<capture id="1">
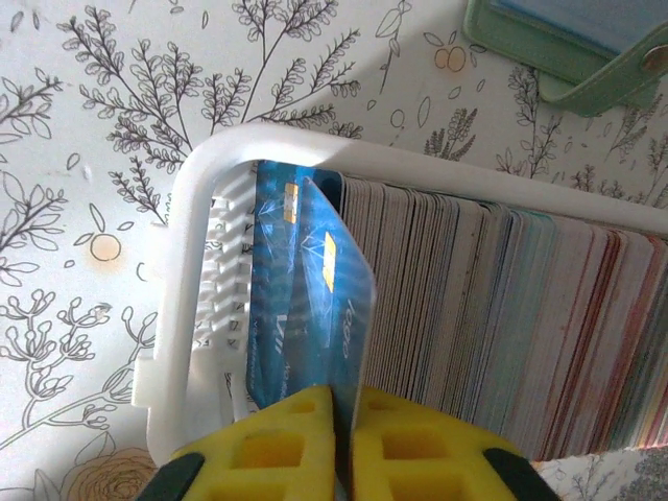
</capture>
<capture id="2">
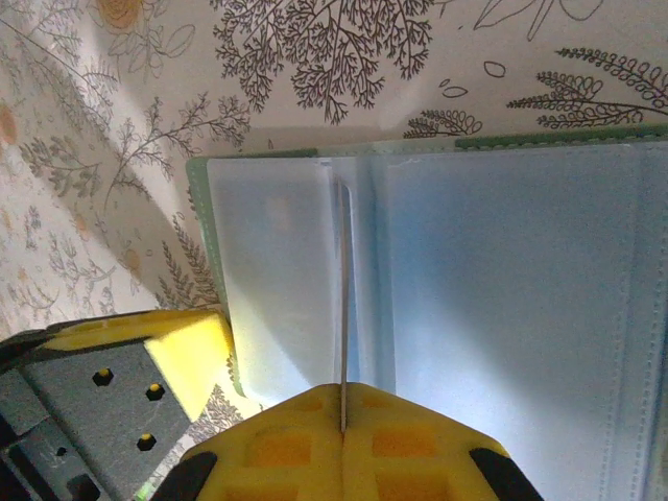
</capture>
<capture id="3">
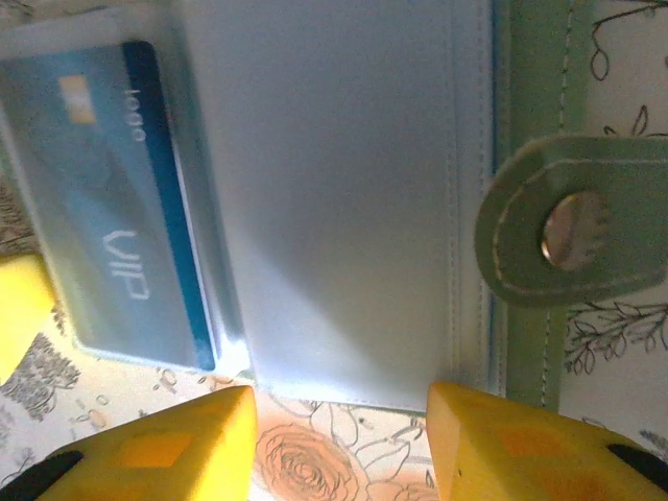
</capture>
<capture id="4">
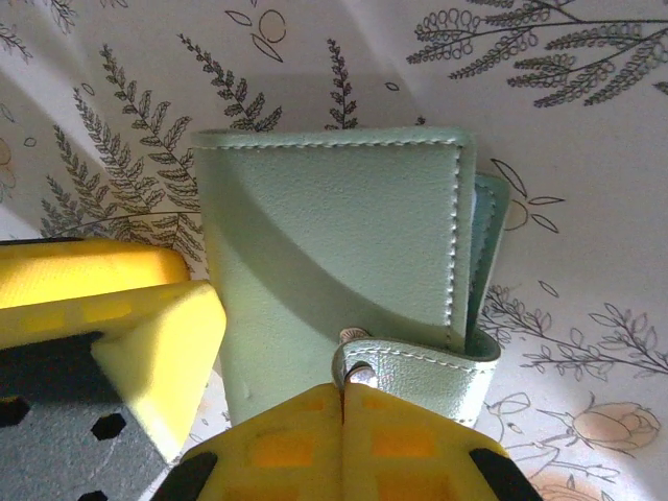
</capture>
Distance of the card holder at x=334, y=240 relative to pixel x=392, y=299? 2.0 centimetres.
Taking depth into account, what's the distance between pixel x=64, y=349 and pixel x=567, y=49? 11.4 centimetres.
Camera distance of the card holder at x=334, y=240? 9.8 centimetres.
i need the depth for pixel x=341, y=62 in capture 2 11.6 centimetres.
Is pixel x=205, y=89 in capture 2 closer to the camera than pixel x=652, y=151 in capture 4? No.
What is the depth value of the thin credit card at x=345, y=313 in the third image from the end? 12.2 centimetres.
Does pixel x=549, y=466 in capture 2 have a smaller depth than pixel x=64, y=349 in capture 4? No.
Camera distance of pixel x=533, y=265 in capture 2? 9.1 centimetres.
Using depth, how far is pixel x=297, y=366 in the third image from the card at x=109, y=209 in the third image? 6.4 centimetres.
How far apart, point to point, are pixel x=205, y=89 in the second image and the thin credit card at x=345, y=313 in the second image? 10.0 centimetres.
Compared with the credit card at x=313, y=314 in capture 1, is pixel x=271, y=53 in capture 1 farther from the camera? Yes.
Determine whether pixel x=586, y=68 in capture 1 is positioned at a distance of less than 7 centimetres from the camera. No.
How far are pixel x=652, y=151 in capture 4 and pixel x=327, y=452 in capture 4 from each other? 8.6 centimetres.
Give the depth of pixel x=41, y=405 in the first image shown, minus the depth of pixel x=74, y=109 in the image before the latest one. 3.7 centimetres.
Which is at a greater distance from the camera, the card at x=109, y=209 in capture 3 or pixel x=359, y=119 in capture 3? The card at x=109, y=209 in capture 3.
